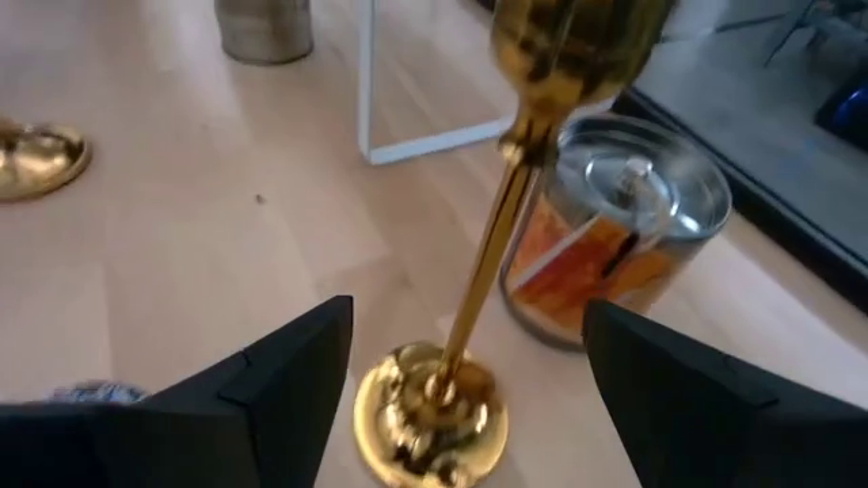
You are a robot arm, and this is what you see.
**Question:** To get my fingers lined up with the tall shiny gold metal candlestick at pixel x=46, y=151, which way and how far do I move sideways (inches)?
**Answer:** left: 9.3 in

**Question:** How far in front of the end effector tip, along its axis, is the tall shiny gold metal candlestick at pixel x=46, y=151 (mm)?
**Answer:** approx. 161 mm

